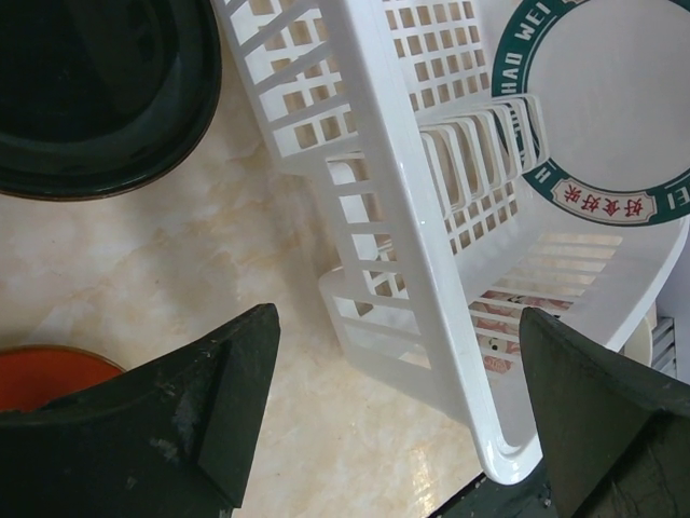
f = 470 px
Query: If the left and right halves of the photo were swapped, would the part of the black plate seen at [74, 81] end up in the left half?
Result: no
Query: Suppose the planner mirrors the frame horizontally. Which side, left or right, holds the black plate seen at [74, 81]?
Result: right
